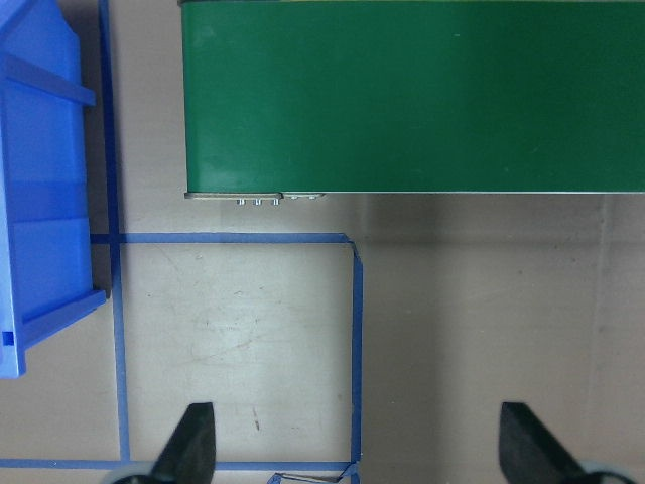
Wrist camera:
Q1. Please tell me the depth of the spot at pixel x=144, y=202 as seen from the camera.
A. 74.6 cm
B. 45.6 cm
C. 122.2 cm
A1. B. 45.6 cm

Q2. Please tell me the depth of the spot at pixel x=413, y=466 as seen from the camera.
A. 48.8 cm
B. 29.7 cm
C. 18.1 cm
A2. A. 48.8 cm

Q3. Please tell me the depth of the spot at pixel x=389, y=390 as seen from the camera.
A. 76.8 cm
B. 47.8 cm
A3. B. 47.8 cm

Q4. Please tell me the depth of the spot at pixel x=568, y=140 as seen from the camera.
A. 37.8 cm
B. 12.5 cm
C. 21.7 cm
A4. A. 37.8 cm

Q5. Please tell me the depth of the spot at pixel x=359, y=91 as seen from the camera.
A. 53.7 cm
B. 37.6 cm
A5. B. 37.6 cm

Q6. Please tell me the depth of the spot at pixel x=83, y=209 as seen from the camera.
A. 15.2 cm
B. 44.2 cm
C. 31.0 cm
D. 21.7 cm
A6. B. 44.2 cm

